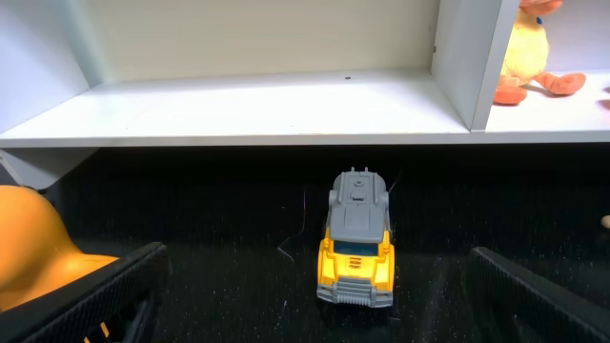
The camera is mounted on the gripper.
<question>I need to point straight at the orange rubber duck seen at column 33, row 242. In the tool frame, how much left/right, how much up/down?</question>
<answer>Aligning the claw with the orange rubber duck seen at column 33, row 242 in the gripper's frame takes 161 millimeters to the left and 43 millimeters down.</answer>
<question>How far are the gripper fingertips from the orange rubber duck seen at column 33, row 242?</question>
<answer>Around 178 millimeters to the orange rubber duck seen at column 33, row 242.</answer>
